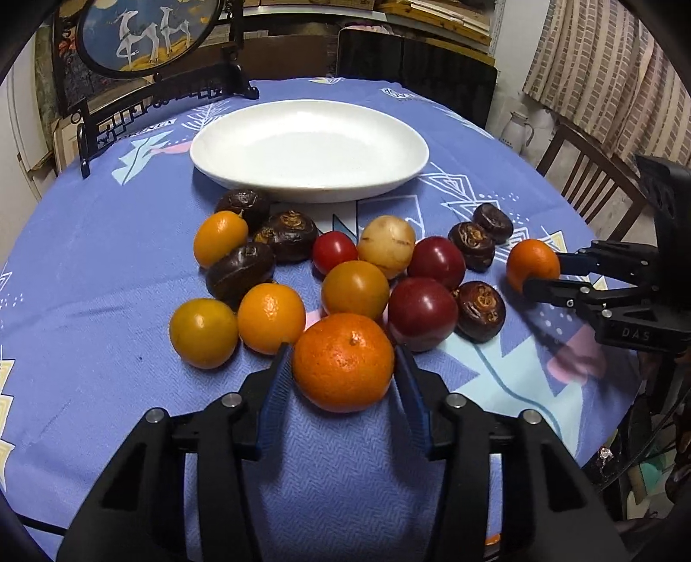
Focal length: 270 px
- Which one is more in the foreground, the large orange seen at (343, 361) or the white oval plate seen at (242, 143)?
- The large orange
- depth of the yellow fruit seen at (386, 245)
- 14.8 centimeters
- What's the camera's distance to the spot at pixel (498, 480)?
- 9.5 centimeters
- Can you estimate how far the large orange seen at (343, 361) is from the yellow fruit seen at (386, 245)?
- 7.6 centimeters
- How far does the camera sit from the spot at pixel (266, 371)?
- 9.3 centimeters
